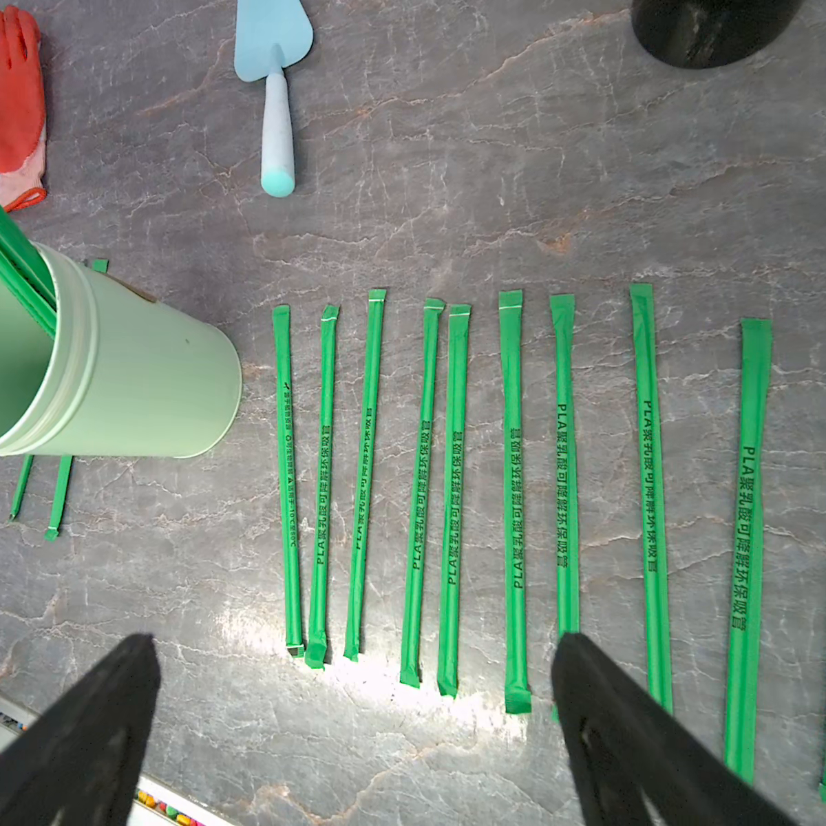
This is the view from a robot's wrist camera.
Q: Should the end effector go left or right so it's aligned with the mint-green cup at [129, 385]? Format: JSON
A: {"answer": "left"}
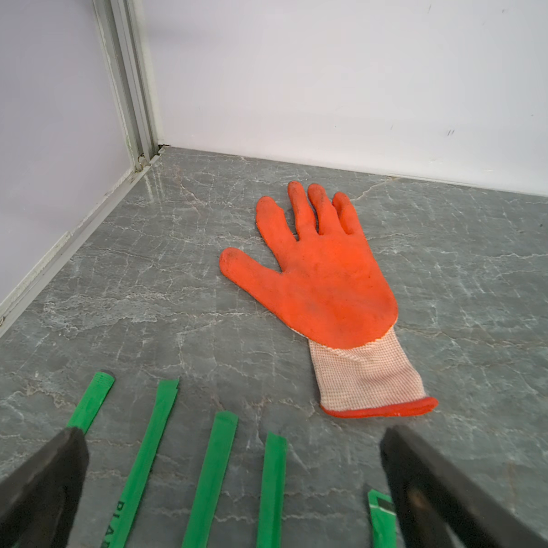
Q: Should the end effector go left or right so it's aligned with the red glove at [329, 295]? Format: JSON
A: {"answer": "right"}
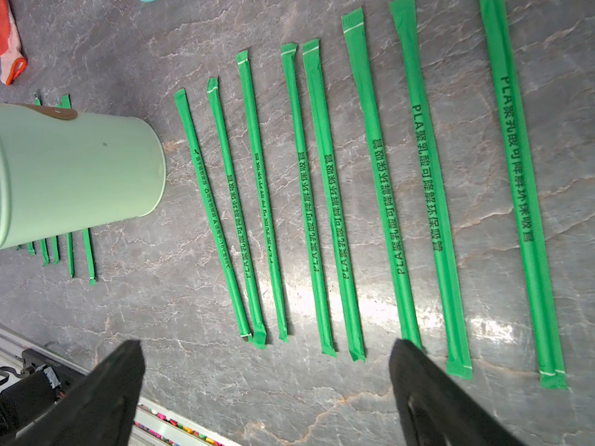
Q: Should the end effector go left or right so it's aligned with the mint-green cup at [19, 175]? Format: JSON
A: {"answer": "left"}
